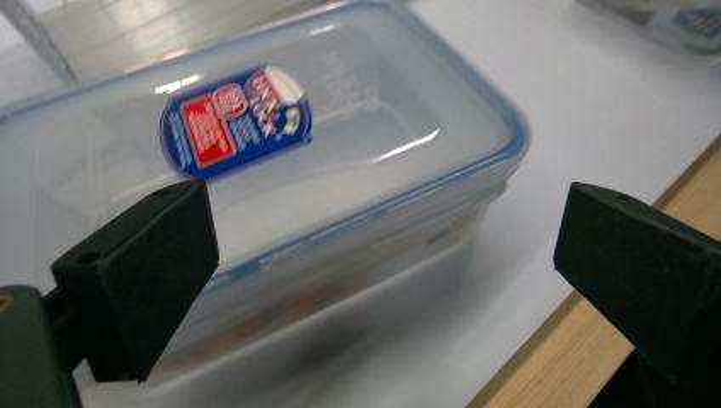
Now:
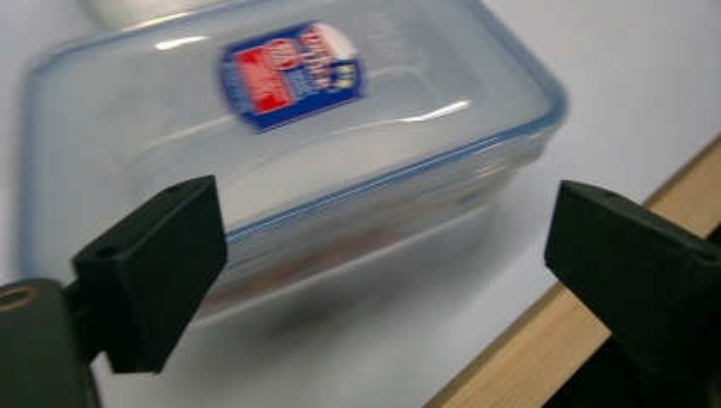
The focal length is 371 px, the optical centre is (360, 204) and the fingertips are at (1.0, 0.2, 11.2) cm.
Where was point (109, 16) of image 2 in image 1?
[79, 71]
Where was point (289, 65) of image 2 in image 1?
[235, 113]
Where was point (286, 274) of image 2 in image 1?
[242, 334]
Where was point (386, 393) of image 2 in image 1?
out of view
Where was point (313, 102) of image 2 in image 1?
[257, 151]
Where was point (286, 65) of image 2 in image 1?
[231, 113]
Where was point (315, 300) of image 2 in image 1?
[280, 357]
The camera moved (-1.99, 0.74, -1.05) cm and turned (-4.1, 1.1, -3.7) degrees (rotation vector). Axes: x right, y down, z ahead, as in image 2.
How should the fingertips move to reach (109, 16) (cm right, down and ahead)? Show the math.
Match in image 1: (79, 71)
Lens distortion: small
With the camera's turn undone = (79, 71) rotated by (4.1, -1.1, 3.7) degrees = (69, 19)
Disparity in x = 69 - 109 = -40 px
Pixels from centre = 69 - 360 = -291 px
Depth = (focal length × move right - pixels from centre × move ahead) / disparity = (371 × (-1.99) - (-291) × (-1.05)) / (-40) = (-738.29 - 305.55) / (-40) = -1043.84 / (-40) = 26.1 cm
Right of the camera ≈ -17.9 cm
Down from the camera ≈ -13.5 cm
From the fingertips = (right, down, depth) - fingertips = (-17.9, -13.5, 26.1) - (1.0, 0.2, 11.2) = (-18.9, -13.7, 14.9) cm
Is that point where the fingertips would close? no
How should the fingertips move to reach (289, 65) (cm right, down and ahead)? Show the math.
Match in image 1: (235, 113)
Lens distortion: small
With the camera's turn undone = (235, 113) rotated by (4.1, -1.1, 3.7) degrees = (231, 75)
Disparity in x = 231 - 289 = -58 px
Pixels from centre = 231 - 360 = -129 px
Depth = (focal length × move right - pixels from centre × move ahead) / disparity = (371 × (-1.99) - (-129) × (-1.05)) / (-58) = (-738.29 - 135.45) / (-58) = -873.74 / (-58) = 15.1 cm
Right of the camera = (x - centre x) × depth / focal length = (289 - 360) × 15.1 / 371 = -2.9 cm
Down from the camera = (y - centre y) × depth / focal length = (65 - 204) × 15.1 / 371 = -5.7 cm
From the fingertips = (right, down, depth) - fingertips = (-2.9, -5.7, 15.1) - (1.0, 0.2, 11.2) = (-3.9, -5.9, 3.9) cm
Is that point where the fingertips would close? no
